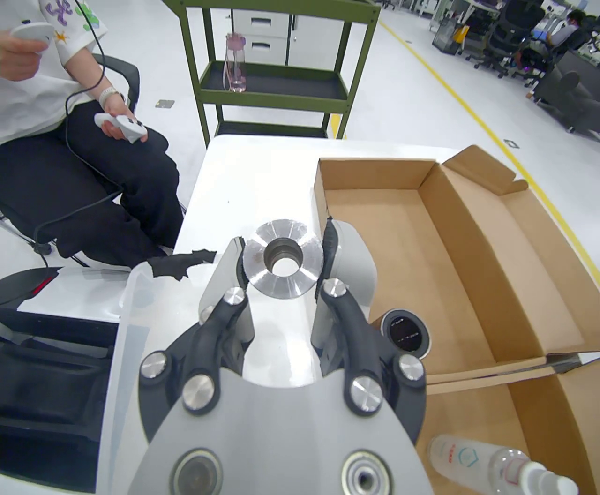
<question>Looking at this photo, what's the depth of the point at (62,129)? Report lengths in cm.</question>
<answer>Around 50.5 cm.</answer>
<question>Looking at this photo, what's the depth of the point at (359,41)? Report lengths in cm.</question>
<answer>Around 266.6 cm.</answer>
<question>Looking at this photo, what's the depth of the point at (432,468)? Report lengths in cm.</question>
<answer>Around 20.5 cm.</answer>
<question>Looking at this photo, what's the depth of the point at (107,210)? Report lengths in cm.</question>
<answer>Around 47.1 cm.</answer>
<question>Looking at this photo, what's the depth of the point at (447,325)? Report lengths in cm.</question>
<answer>Around 28.5 cm.</answer>
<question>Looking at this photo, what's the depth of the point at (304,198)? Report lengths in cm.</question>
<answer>Around 40.3 cm.</answer>
